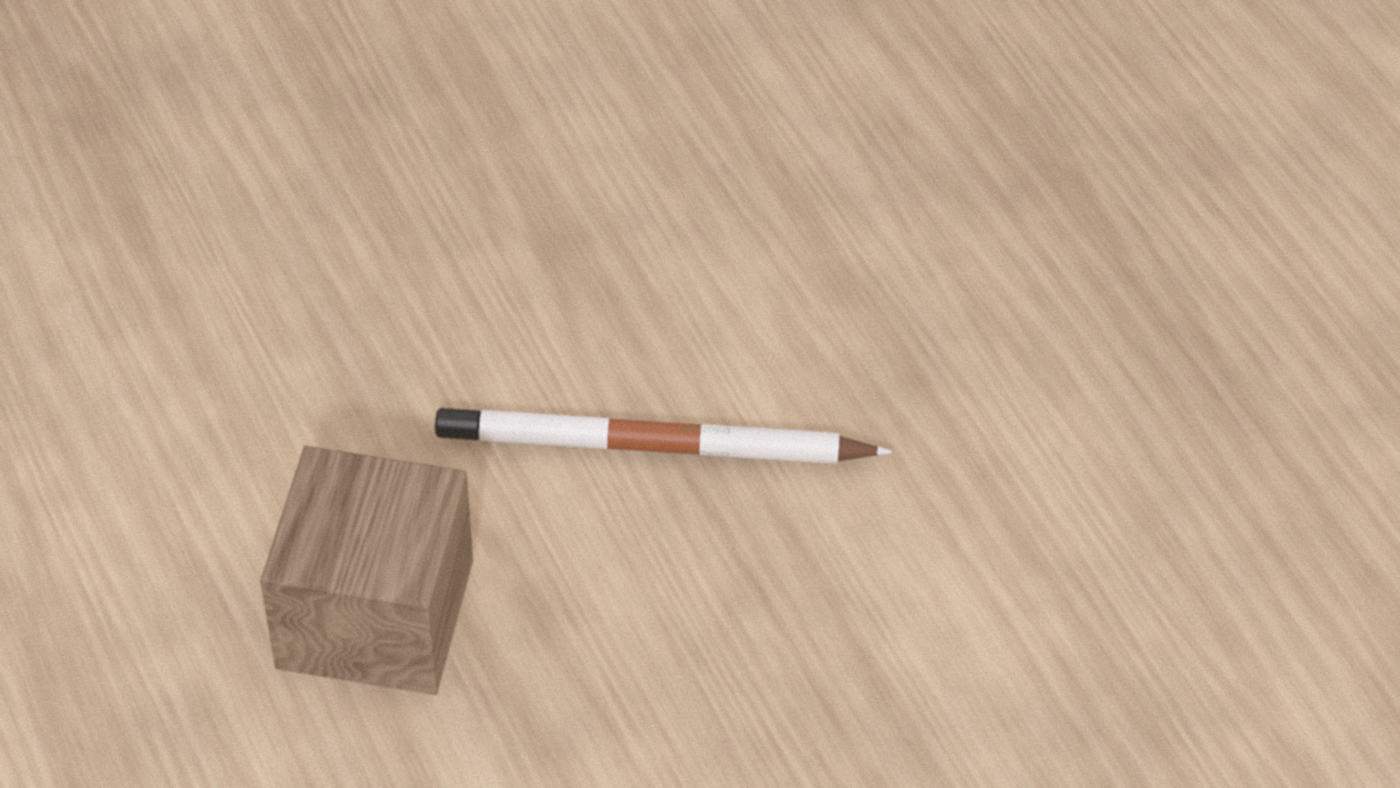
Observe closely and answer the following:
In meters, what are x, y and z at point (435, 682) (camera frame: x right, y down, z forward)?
(-0.079, 0.086, 0.913)

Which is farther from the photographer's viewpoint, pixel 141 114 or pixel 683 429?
pixel 141 114

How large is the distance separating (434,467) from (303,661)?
2.78 inches

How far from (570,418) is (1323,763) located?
0.837 ft

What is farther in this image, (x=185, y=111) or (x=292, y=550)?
(x=185, y=111)

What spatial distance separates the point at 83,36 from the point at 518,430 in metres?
0.240

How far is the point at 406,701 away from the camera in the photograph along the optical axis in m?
0.919

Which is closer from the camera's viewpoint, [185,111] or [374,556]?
[374,556]

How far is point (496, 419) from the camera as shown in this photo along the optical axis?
97.2 centimetres

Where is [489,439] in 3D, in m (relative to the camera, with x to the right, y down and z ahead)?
(-0.067, 0.014, 0.974)

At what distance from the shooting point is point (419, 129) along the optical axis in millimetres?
1060

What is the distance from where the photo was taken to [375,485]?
906mm

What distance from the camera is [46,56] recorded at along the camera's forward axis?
1078mm

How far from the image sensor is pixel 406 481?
907 millimetres

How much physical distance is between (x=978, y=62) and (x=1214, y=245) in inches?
4.42

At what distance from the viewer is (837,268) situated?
1.025 m

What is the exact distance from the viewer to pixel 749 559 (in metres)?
0.953
